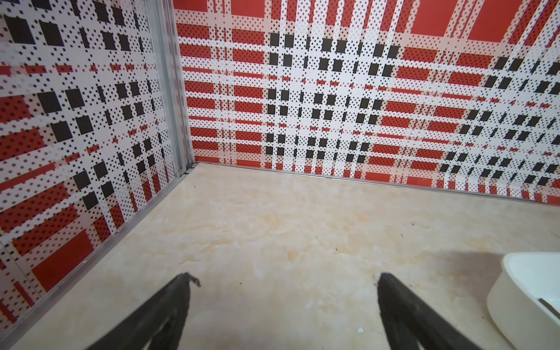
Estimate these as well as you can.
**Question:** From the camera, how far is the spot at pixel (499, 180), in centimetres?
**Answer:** 52.7 centimetres.

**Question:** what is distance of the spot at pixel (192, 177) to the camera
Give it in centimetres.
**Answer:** 43.6 centimetres.

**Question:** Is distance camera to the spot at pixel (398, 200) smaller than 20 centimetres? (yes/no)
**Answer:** No.

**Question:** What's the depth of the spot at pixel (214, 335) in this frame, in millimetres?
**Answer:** 193 millimetres.

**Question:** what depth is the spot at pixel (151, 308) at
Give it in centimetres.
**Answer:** 7.1 centimetres.

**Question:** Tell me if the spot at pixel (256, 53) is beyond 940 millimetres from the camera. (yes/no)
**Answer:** No.

